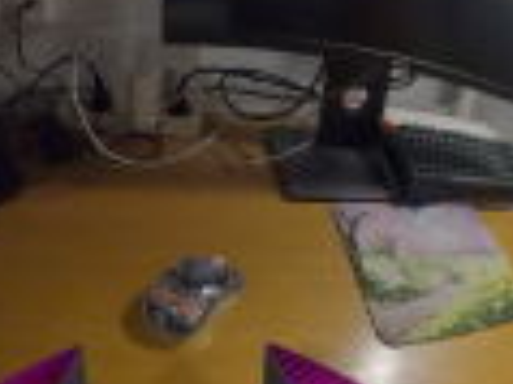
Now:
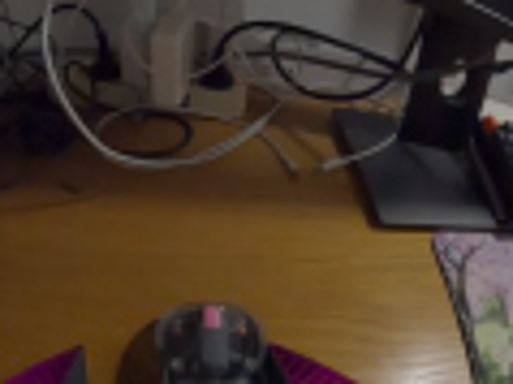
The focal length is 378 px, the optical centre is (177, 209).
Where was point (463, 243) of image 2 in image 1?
[357, 209]
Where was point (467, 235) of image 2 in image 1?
[363, 204]
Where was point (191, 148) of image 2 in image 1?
[164, 155]
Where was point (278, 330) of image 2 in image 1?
[215, 254]
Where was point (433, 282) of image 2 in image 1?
[329, 232]
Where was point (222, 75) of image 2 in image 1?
[183, 106]
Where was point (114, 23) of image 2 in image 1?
[105, 69]
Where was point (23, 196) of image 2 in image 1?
[50, 188]
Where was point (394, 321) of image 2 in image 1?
[295, 252]
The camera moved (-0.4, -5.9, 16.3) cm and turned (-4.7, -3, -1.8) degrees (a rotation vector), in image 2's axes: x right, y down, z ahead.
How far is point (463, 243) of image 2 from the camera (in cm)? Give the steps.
In image 1: (357, 209)
Lens distortion: too large to triangulate
Depth ≈ 26.6 cm
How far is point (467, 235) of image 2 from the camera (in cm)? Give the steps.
In image 1: (363, 204)
Lens distortion: too large to triangulate
Depth ≈ 27.2 cm
